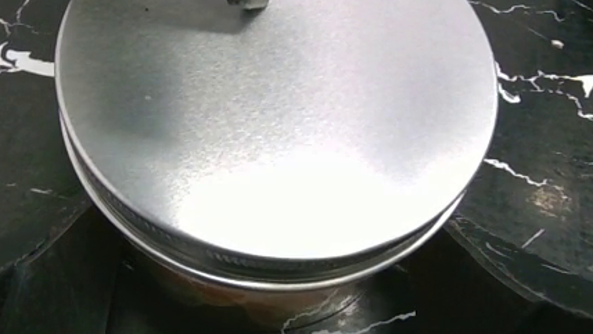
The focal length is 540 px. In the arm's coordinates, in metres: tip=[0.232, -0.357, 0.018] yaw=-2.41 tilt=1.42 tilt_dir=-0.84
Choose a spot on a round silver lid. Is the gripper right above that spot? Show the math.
Round silver lid: pixel (315, 128)
Spot straight below the gripper: (268, 203)
Error right in the picture: about 0.007 m
Error up in the picture: about -0.013 m (as if seen from straight overhead; perspective puts the point's pixel above the landing spot)
Picture right, in the arm's axes = (cos(yaw), sin(yaw)) = (cos(-2.41), sin(-2.41)) = (-0.744, -0.668)
Picture up, in the arm's axes = (-sin(yaw), cos(yaw)) = (0.668, -0.744)
Move = error right * picture right + error up * picture up = 0.007 * (-0.744, -0.668) + (-0.013) * (0.668, -0.744) = (-0.014, 0.005) m
Target = tip + move = (0.232, -0.357) + (-0.014, 0.005) = (0.218, -0.352) m
Length of the move = sqrt((-0.014)^2 + 0.005^2) = 0.015 m
Lined up (within 0.02 m)? 0.015 < 0.02, so yes
